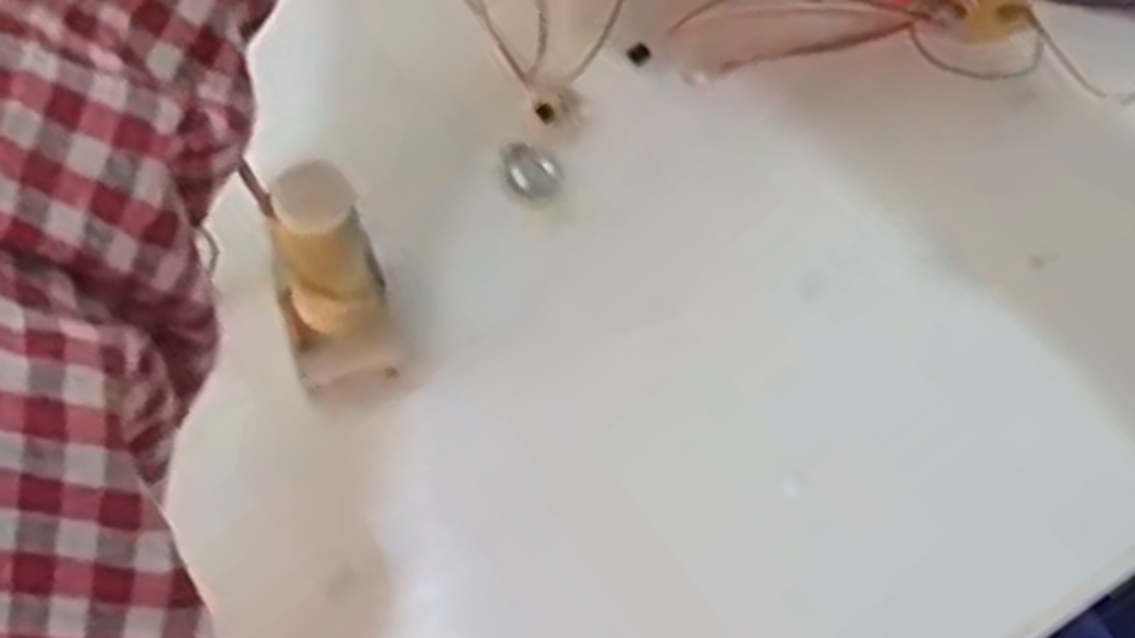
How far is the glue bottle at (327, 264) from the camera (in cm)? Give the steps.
Opposite edges: (299, 164), (357, 389)
Actual size ≈ 6.6 cm
Size in the image = √((357 − 299)² + (389 − 164)²) = 232 px
Focal length ≈ 1420 px
Depth = focal length × actual size / size in the image = 1420 × 6.6 / 232 = 40.4 cm
